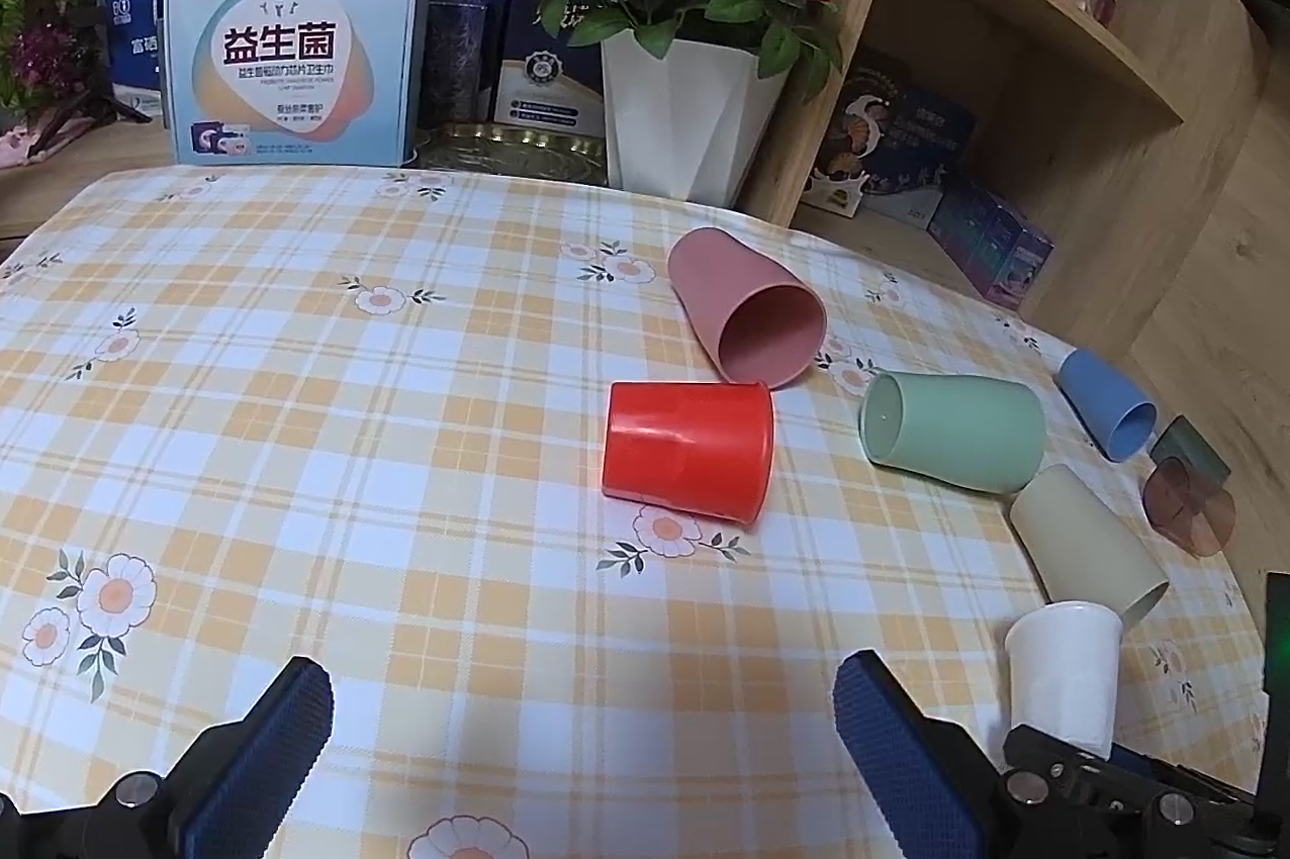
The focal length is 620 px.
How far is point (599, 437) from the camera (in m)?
0.31
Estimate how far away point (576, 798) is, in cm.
19.1
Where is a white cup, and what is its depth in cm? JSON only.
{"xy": [1064, 649], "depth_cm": 20.5}
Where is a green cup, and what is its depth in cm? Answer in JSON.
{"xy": [968, 431], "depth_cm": 29.9}
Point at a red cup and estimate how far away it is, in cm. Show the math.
Pixel: (693, 449)
Edges: (606, 440), (771, 456)
Size in pixels = √((771 − 606)² + (456 − 440)²) = 166 px
Actual size ≈ 6.7 cm
Distance = focal length × actual size ÷ size in pixels = 620 × 6.7 ÷ 166 = 25.0 cm
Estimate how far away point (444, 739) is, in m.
0.20
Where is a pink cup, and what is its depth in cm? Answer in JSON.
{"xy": [732, 284], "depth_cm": 32.2}
